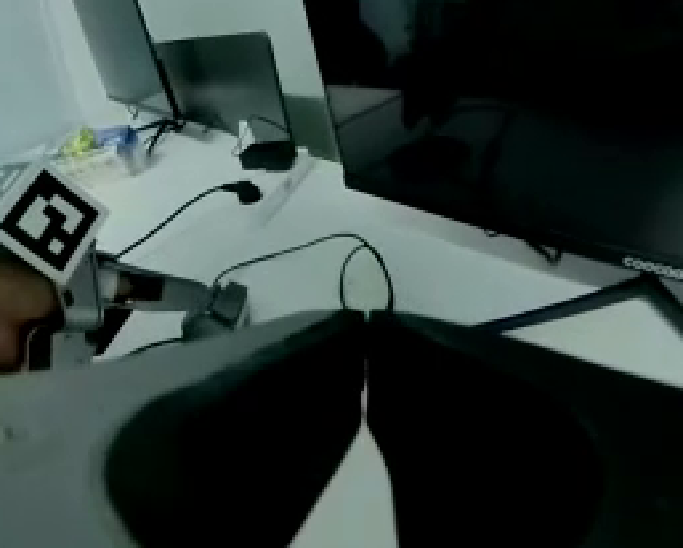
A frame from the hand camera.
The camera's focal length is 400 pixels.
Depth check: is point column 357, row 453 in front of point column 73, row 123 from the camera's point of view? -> Yes
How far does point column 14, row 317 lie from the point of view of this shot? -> Roughly 24.8 cm
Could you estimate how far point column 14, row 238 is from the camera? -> Roughly 22.6 cm
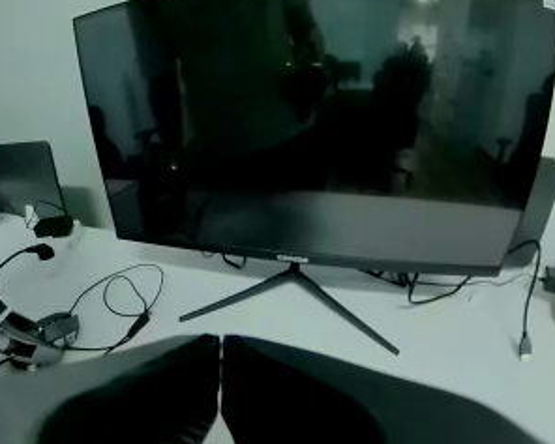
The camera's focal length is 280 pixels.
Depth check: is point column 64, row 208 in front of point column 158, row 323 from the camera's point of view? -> No
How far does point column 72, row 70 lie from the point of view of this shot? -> Roughly 66.0 cm
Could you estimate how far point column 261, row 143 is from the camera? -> Roughly 33.5 cm
